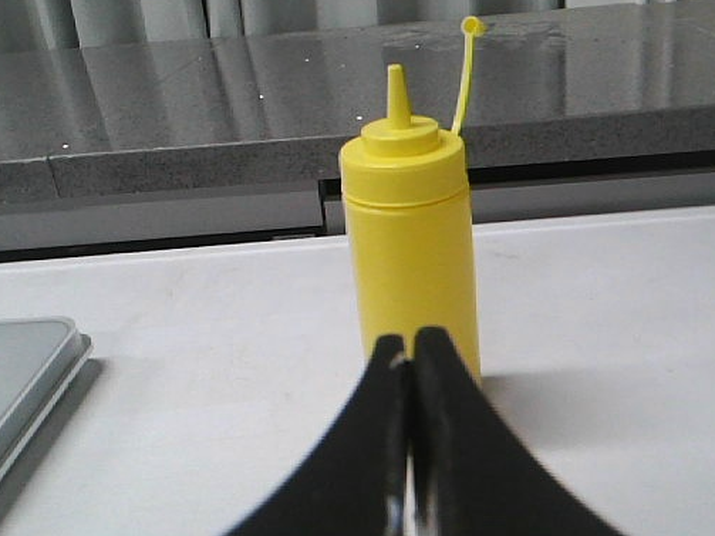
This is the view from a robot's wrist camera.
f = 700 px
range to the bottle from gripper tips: 20 cm
